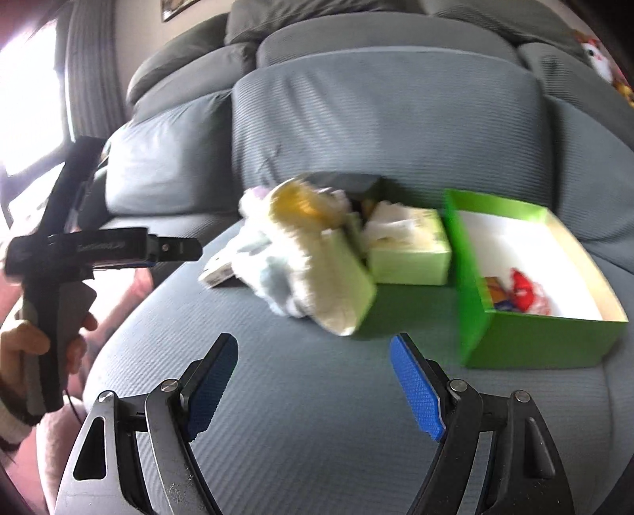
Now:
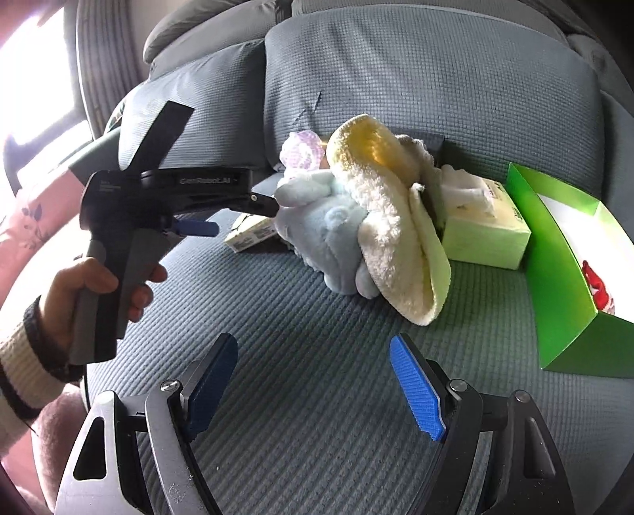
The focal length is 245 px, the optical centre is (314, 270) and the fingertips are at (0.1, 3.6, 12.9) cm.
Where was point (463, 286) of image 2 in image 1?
[390, 304]
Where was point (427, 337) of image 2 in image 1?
[356, 346]
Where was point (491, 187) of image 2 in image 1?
[418, 216]
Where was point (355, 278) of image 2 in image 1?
[287, 303]
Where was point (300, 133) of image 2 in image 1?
[258, 184]
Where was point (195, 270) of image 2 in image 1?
[176, 302]
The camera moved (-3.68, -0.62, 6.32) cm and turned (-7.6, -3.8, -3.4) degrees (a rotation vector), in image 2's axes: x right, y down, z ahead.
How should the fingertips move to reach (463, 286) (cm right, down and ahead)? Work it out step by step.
Match in image 1: (390, 304)
Lens distortion: too large to triangulate
Depth by eye: about 18.8 cm
Right of the camera: about 13.1 cm
Down from the camera: about 1.5 cm
Offset = (right, down, depth) - fingertips = (13.1, 1.5, 18.8) - (0.1, 3.6, 12.9) = (13.0, -2.1, 5.9) cm
Would closing now pinch that exact spot? no
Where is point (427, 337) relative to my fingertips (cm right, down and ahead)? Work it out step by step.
Match in image 1: (356, 346)
Lens distortion: too large to triangulate
Depth by eye: about 16.1 cm
Right of the camera: about 8.3 cm
Down from the camera: about 4.9 cm
Offset = (right, down, depth) - fingertips = (8.3, 4.9, 16.1) - (0.1, 3.6, 12.9) = (8.2, 1.3, 3.2) cm
Would closing now pinch that exact spot? no
